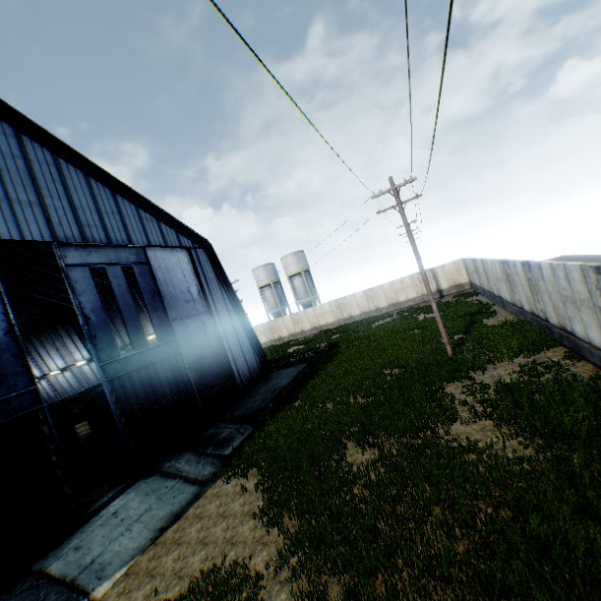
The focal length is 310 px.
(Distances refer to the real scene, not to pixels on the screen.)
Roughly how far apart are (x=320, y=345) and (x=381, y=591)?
89.2 feet

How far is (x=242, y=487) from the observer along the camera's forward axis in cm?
1058

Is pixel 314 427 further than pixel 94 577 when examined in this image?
Yes

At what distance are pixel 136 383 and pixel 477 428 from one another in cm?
1386

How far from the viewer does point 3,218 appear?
11728 millimetres

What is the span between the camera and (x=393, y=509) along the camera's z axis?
7544mm

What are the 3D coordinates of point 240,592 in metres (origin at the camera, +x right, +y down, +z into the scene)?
(-1.28, 6.22, 6.60)

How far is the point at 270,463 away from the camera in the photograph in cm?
1181

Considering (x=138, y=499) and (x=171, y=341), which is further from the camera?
(x=171, y=341)

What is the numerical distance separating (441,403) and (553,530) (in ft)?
18.9

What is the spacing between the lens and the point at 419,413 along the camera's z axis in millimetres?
11429

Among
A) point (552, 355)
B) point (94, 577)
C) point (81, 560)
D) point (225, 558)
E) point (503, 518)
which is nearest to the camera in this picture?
point (503, 518)

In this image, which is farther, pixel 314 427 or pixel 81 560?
pixel 314 427

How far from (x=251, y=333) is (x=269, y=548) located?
56.5 feet

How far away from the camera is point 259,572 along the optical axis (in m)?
6.90

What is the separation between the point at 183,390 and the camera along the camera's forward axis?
655 inches

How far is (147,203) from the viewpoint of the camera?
61.0ft

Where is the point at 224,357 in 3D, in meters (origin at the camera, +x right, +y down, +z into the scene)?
(-5.02, 3.79, 20.65)

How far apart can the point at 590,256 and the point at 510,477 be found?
35.5 meters

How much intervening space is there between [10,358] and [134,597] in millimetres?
8355

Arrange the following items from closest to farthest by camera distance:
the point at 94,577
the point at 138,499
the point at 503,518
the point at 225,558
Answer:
the point at 503,518, the point at 225,558, the point at 94,577, the point at 138,499

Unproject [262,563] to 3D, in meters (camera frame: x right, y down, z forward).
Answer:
(-0.92, 6.26, 7.41)

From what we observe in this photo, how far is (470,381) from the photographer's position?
13089 millimetres
